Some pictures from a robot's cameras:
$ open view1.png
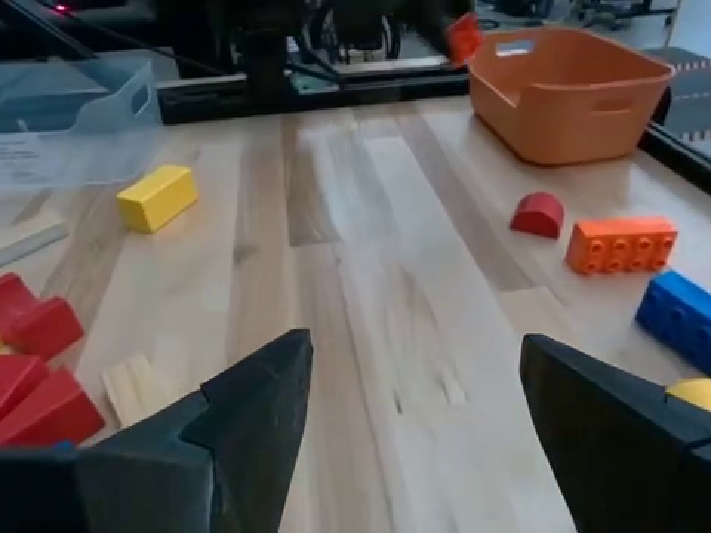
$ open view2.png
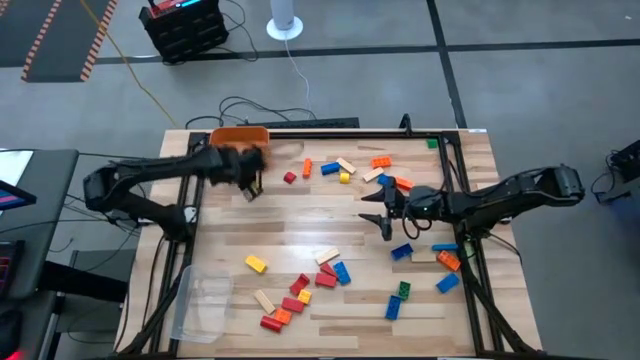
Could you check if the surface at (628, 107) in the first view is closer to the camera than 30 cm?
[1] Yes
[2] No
2
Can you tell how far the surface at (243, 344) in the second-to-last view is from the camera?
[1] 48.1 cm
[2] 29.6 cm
2
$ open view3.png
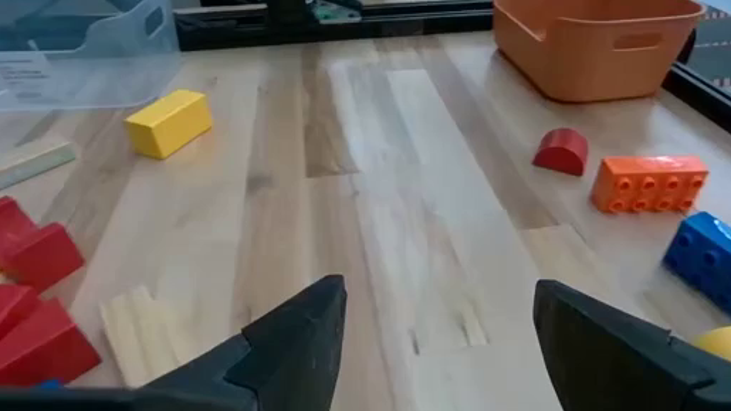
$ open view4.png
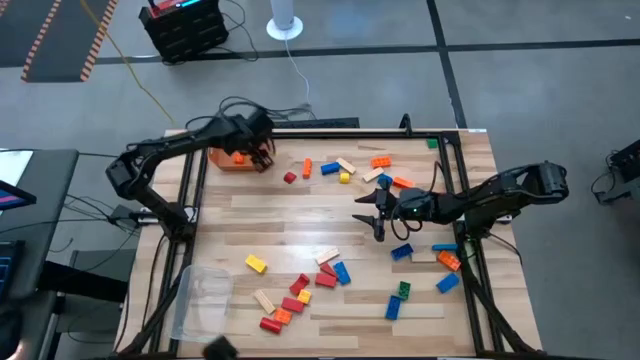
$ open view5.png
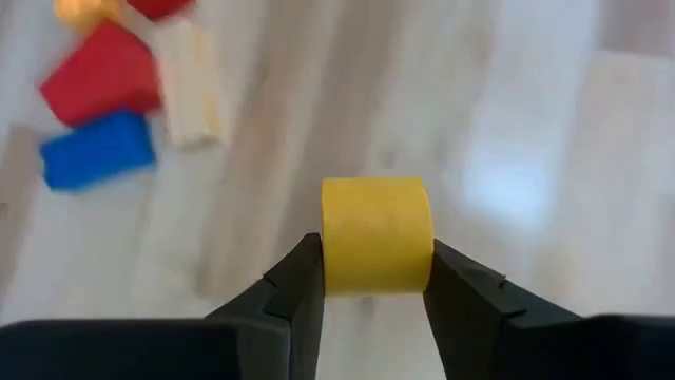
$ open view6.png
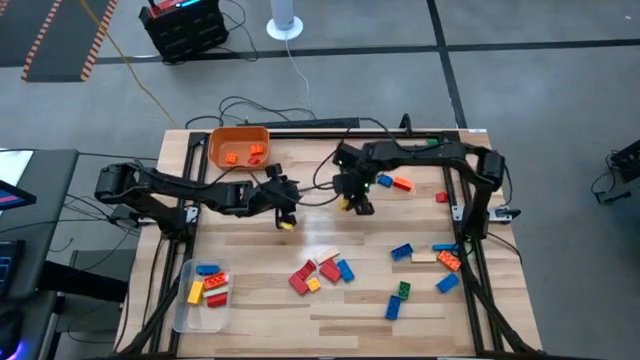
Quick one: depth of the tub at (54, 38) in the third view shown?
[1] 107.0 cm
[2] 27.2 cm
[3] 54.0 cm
3
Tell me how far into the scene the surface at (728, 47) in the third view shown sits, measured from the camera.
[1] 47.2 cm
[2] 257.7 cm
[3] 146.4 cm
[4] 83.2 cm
2
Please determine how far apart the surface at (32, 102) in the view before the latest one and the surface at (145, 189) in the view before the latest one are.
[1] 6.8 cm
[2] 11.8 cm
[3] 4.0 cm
2
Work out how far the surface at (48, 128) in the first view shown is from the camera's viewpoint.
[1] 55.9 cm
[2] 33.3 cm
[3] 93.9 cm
1
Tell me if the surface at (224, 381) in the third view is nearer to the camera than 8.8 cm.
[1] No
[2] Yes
2
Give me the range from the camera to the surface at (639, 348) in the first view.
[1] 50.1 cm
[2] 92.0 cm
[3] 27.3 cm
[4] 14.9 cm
3
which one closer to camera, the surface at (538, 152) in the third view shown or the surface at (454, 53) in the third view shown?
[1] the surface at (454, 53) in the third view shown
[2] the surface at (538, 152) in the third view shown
2
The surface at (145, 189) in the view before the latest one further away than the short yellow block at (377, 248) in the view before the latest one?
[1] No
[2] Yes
2
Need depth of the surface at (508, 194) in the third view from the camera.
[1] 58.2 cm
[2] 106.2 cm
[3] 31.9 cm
3
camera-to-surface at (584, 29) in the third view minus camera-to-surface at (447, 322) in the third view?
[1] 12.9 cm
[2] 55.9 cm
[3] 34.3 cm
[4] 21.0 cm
1
